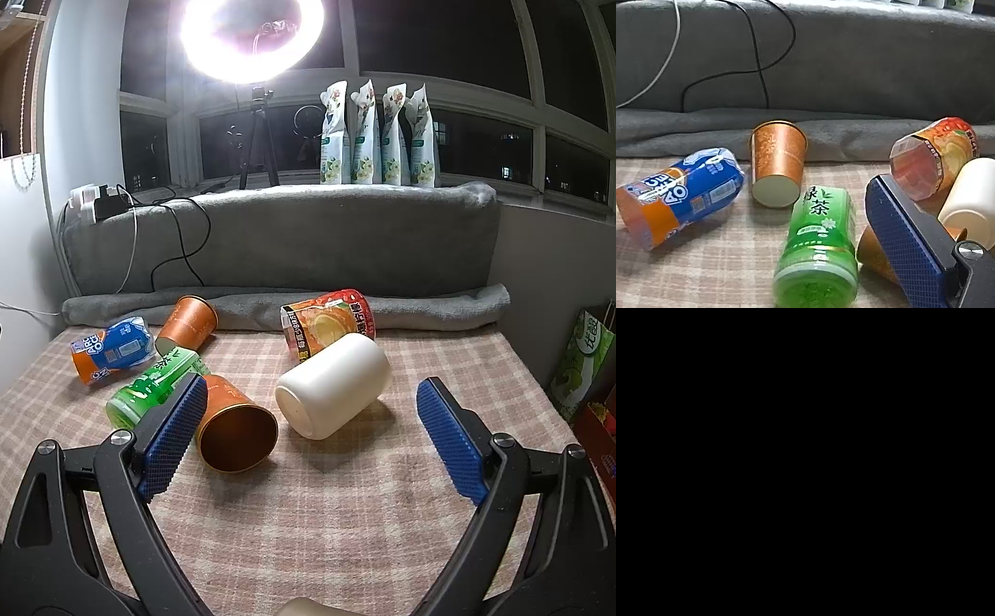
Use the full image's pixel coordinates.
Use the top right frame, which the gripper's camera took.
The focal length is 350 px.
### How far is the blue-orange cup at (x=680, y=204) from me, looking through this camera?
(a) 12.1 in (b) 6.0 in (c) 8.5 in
(a) 12.1 in

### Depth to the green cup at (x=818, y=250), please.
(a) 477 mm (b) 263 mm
(b) 263 mm

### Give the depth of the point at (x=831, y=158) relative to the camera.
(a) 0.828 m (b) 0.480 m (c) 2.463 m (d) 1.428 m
(b) 0.480 m

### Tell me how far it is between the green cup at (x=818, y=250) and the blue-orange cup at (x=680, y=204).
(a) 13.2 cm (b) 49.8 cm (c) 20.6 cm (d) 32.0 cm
(a) 13.2 cm

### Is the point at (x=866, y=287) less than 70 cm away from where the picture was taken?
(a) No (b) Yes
(b) Yes

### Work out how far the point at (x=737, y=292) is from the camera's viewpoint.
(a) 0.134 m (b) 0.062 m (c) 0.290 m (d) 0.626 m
(c) 0.290 m

